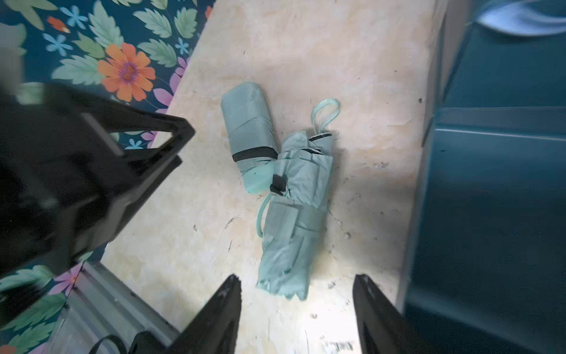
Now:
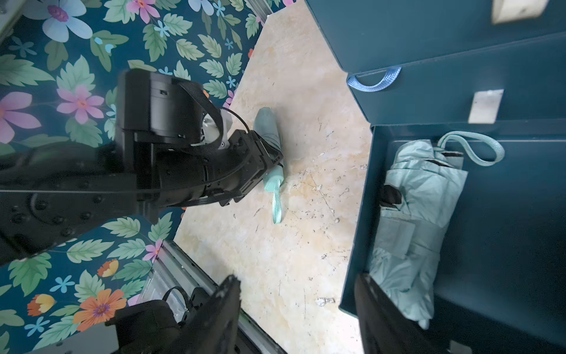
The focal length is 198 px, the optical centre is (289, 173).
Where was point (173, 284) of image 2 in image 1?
[102, 328]
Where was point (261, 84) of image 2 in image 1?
[227, 52]
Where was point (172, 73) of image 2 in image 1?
[87, 18]
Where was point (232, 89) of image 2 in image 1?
[184, 57]
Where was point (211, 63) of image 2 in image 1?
[152, 15]
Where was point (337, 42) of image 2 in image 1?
out of view
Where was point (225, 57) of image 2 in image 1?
[172, 11]
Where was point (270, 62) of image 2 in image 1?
[238, 24]
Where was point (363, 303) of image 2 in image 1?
on the gripper
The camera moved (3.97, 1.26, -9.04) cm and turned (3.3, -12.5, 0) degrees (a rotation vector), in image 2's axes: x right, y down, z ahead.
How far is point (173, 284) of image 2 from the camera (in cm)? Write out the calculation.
Same point in image 1: (102, 328)
Lens distortion: small, but non-square pixels can throw off triangulation
Estimated depth ≈ 45.4 cm
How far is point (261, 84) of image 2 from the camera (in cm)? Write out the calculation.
Same point in image 1: (227, 52)
Lens distortion: small, but non-square pixels can throw off triangulation
Estimated depth ≈ 53.0 cm
